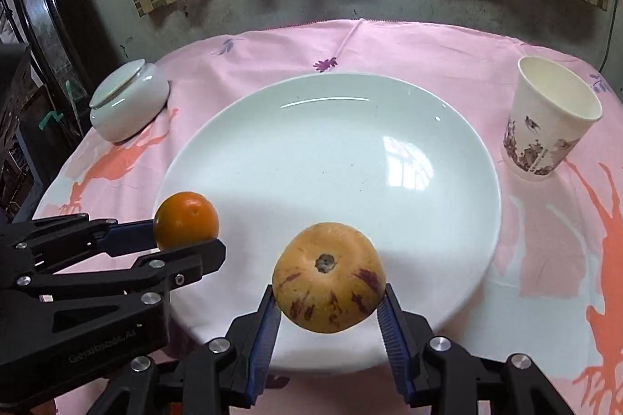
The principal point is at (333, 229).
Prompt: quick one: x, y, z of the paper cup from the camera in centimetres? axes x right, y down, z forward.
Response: (13.7, -7.0, 11.9)

